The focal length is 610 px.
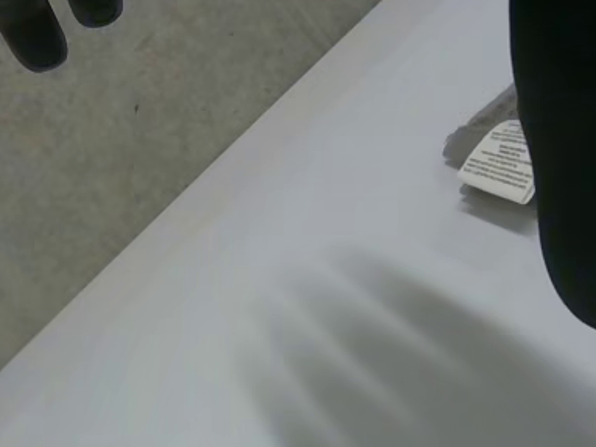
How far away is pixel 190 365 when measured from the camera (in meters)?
0.369

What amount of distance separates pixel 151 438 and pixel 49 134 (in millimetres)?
395

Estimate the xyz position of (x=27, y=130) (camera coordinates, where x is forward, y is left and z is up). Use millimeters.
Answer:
(615, 277, 95)

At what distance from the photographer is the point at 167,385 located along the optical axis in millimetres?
371

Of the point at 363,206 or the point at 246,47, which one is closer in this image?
the point at 363,206

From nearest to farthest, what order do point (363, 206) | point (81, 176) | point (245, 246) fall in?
1. point (363, 206)
2. point (245, 246)
3. point (81, 176)

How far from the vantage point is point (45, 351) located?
598mm

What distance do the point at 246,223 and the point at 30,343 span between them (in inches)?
13.23

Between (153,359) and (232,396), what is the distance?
0.394 ft

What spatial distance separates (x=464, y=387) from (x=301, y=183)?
267 millimetres

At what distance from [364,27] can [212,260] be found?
35.0 cm

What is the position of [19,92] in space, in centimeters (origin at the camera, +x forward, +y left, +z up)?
(60.4, 28.0, 13.2)

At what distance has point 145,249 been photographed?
2.013 ft

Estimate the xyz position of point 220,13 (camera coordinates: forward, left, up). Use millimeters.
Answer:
(656, 84, 228)

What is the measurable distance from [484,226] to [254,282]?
0.540 feet

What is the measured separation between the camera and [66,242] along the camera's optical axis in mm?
653

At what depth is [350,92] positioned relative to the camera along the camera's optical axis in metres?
0.544

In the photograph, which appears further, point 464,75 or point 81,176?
point 81,176

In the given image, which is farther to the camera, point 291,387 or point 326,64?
point 326,64

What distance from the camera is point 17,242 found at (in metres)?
0.636

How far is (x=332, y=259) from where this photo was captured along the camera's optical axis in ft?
1.134

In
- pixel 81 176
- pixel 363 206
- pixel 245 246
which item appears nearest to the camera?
pixel 363 206

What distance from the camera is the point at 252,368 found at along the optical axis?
318 mm
